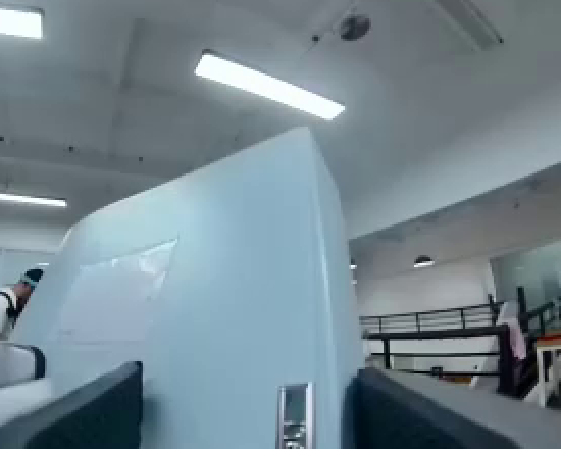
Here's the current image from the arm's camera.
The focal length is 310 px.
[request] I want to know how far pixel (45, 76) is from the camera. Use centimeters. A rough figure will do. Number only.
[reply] 264
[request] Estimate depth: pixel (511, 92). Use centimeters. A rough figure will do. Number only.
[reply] 239
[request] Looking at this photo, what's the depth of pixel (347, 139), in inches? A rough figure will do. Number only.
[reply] 162
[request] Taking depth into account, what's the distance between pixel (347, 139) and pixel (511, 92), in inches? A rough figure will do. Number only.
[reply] 83
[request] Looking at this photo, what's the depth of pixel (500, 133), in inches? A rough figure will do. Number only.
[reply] 98
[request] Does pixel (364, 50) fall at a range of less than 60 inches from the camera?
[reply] no
